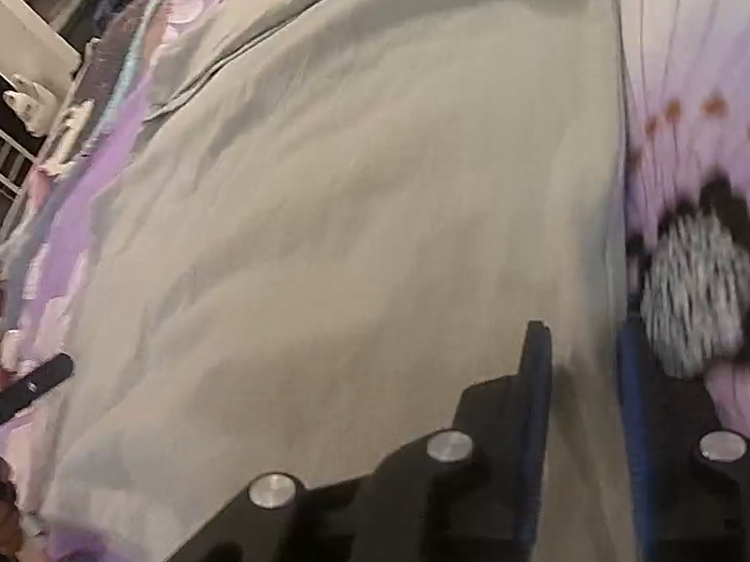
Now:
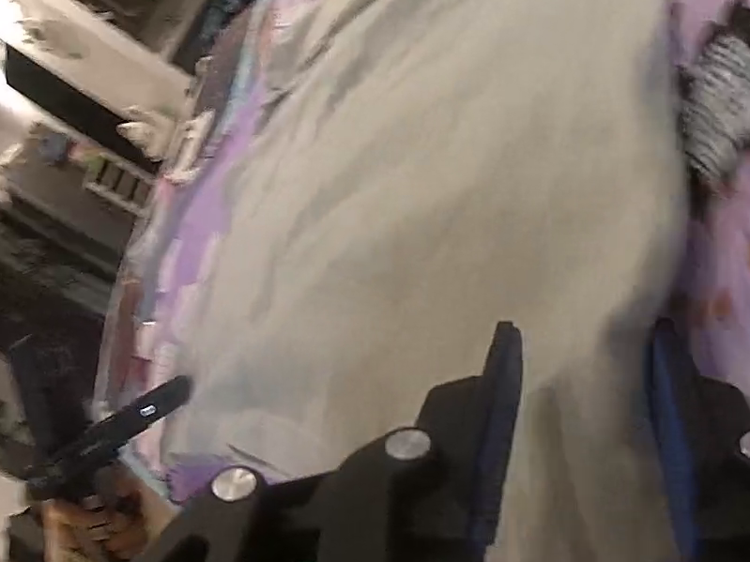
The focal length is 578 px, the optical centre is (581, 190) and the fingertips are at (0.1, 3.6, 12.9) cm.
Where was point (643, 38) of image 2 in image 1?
[588, 172]
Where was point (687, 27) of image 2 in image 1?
[649, 185]
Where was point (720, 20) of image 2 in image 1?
[693, 191]
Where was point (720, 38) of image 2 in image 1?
[692, 218]
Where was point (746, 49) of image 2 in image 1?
[724, 239]
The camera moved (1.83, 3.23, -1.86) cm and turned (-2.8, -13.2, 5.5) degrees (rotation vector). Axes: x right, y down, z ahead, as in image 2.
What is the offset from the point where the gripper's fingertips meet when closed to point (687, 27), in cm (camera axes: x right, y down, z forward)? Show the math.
In image 1: (649, 185)
Lens distortion: small
Corrected for the turn = (649, 185) rotated by (2.8, 13.2, -5.5) degrees = (788, 142)
Disparity in y = 142 - 27 = 115 px
Pixels from centre = 142 - 190 = -48 px
Depth = (focal length · move down - pixels from centre · move ahead) / disparity = (578 · 3.23 - (-48) · (-1.86)) / 115 = (1866.94 - 89.28) / 115 = 1777.66 / 115 = 15.5 cm
Right of the camera ≈ 3.0 cm
Down from the camera ≈ -4.6 cm
From the fingertips = (right, down, depth) - fingertips = (3.0, -4.6, 15.5) - (0.1, 3.6, 12.9) = (2.9, -8.2, 2.6) cm
Between the fingers? no
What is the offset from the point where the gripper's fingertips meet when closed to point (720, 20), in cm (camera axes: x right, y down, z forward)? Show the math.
In image 1: (693, 191)
Lens distortion: too large to triangulate
Depth by eye ≈ 14.2 cm
Right of the camera ≈ 3.6 cm
Down from the camera ≈ -4.4 cm
From the fingertips = (right, down, depth) - fingertips = (3.6, -4.4, 14.2) - (0.1, 3.6, 12.9) = (3.5, -8.0, 1.3) cm
Between the fingers? no
